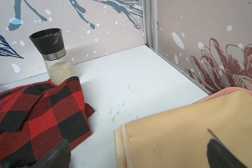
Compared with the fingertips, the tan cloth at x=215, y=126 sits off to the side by 5.0 in right.
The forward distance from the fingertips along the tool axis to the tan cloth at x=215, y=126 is 3.9 in.
